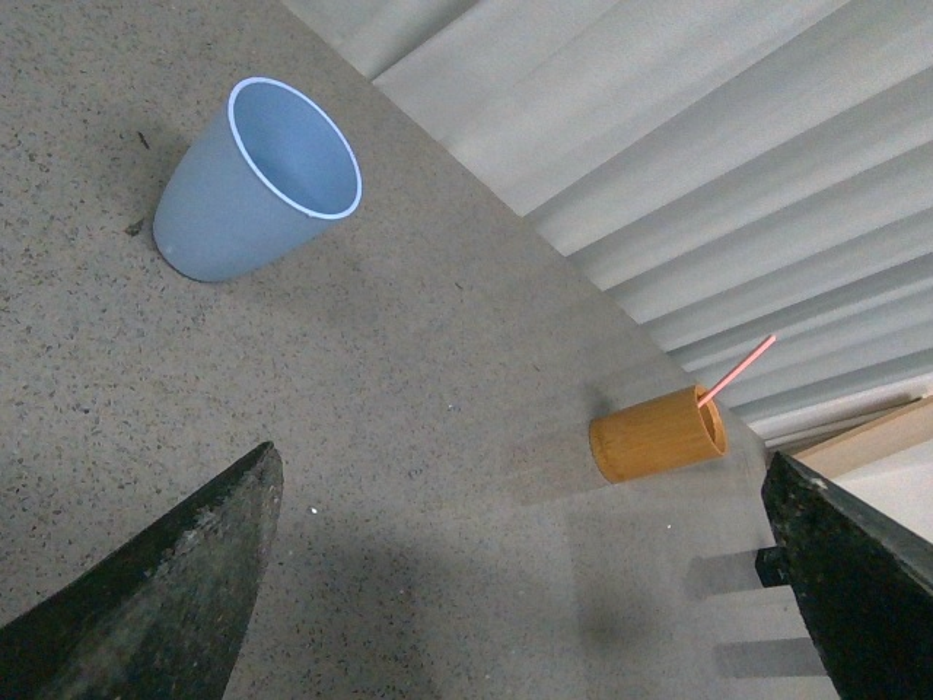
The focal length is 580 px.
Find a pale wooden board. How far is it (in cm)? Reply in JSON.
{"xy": [875, 439], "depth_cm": 107.4}
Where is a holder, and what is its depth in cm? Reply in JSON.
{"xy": [656, 435], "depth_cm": 60.7}
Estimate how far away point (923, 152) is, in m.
0.664
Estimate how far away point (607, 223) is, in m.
0.758
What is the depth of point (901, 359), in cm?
101.6
